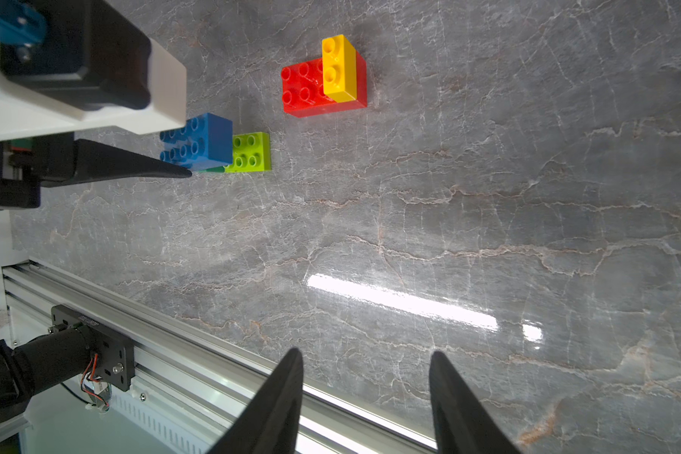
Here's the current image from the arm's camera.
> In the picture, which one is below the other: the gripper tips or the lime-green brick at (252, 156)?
The gripper tips.
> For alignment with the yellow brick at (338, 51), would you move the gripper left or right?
left
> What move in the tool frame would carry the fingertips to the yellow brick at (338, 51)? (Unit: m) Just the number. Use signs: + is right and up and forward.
-0.017, 0.104, 0.124
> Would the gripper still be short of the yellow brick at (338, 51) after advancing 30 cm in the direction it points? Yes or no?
No.
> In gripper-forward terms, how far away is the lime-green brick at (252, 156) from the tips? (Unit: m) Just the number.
0.165
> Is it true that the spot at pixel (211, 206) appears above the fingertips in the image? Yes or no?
Yes.
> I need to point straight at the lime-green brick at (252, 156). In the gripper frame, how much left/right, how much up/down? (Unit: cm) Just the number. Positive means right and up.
-10.0, 3.3
